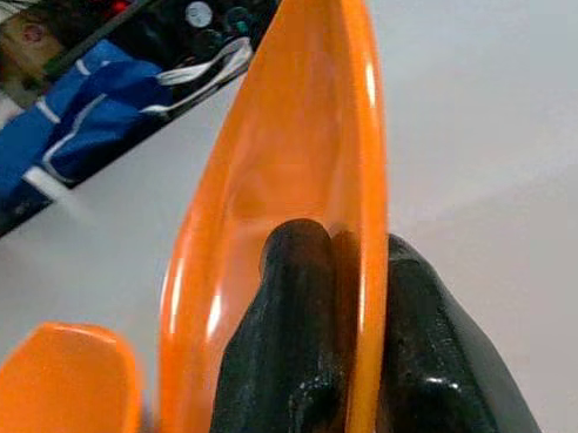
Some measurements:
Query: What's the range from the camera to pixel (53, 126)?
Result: Maybe 71.4 centimetres.
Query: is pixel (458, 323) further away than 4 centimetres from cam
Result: Yes.
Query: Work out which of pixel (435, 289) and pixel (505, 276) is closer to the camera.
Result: Pixel (435, 289) is closer.
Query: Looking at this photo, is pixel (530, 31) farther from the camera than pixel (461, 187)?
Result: Yes.
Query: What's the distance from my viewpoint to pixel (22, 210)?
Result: 82.3 centimetres or so.
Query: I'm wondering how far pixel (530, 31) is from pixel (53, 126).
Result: Around 65.4 centimetres.
